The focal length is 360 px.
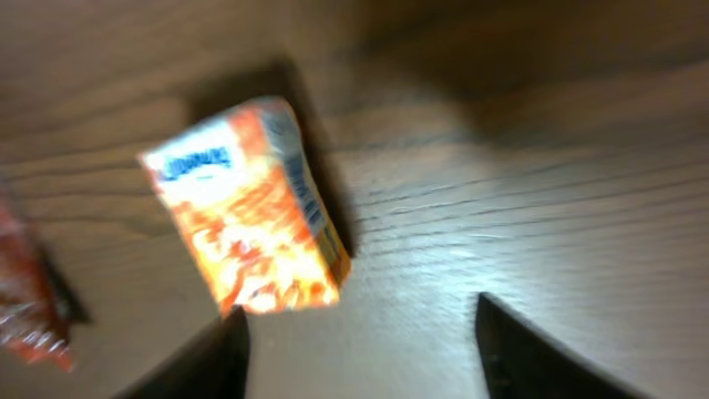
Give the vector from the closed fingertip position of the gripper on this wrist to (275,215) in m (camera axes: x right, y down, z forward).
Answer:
(-0.024, -0.029, 0.018)

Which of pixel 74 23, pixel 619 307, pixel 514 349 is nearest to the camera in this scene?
pixel 514 349

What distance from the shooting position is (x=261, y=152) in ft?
0.351

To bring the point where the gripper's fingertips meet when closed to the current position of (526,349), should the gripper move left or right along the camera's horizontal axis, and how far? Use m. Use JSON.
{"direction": "right", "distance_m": 0.034}

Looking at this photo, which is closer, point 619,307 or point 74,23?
point 619,307

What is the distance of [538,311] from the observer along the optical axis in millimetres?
133

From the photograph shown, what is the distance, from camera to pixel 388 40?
4.48 inches

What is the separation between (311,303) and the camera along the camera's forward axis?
12.1cm

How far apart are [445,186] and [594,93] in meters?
0.051

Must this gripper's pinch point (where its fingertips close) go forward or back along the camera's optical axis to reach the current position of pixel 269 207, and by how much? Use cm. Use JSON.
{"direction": "forward", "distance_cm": 1.8}

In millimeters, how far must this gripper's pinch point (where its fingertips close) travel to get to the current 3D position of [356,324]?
69

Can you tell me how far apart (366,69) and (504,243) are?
7.7 centimetres

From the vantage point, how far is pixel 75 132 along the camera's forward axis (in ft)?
0.545

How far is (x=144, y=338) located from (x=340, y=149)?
0.175 metres

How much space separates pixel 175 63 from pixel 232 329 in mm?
106

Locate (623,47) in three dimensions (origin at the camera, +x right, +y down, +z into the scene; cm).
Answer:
(7.4, -4.1, 9.7)

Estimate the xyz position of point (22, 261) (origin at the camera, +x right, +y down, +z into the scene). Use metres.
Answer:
(-0.183, 0.035, 0.198)

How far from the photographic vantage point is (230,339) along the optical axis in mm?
86

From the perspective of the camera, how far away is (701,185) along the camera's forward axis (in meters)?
0.104

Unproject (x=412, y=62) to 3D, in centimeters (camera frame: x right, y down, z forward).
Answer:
(2.0, -4.3, 11.4)

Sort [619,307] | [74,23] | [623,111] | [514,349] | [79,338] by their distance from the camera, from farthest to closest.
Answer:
[79,338]
[74,23]
[619,307]
[623,111]
[514,349]

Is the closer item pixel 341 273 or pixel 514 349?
pixel 514 349

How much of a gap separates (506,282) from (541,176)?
42mm

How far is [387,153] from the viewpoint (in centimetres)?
12.7

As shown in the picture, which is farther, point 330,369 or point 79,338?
point 79,338

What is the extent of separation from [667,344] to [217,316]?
18.9 centimetres

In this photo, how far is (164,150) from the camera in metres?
0.115
